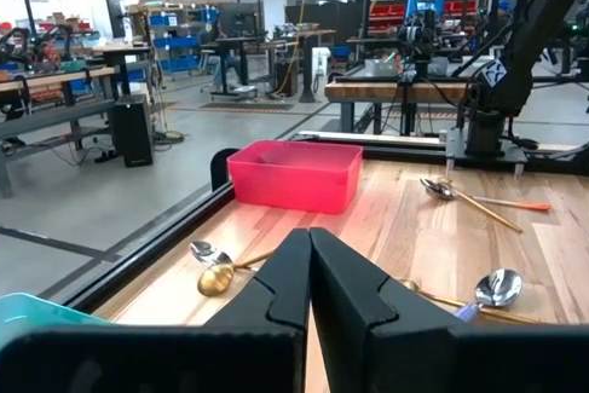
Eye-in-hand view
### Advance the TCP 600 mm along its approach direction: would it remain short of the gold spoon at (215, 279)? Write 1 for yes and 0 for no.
0

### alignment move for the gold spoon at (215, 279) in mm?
73 left, 179 down

